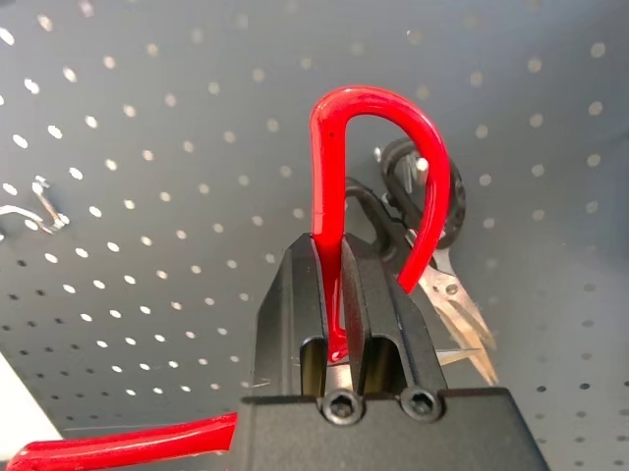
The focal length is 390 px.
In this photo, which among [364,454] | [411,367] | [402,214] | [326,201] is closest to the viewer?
[364,454]

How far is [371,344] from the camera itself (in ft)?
0.28

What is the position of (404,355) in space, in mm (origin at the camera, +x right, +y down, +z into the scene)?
(19, 24, 80)

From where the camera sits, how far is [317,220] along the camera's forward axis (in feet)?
0.39

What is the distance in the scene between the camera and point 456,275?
221 millimetres

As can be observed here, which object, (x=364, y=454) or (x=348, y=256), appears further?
(x=348, y=256)

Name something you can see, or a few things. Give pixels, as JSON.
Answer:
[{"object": "grey holey pegboard", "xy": [147, 147]}]

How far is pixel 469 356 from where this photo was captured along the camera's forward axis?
0.25 m

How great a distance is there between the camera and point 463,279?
22.2 cm

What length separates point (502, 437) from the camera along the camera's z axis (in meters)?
0.06

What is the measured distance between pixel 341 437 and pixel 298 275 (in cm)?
5.1

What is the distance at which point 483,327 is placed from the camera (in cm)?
23.4

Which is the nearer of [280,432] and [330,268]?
[280,432]

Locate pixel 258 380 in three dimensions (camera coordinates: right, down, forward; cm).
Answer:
(-1.1, 2.8, 7.7)

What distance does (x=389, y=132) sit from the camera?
0.19 m

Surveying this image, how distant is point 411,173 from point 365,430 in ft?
0.50

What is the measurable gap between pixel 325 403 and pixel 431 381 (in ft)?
0.08
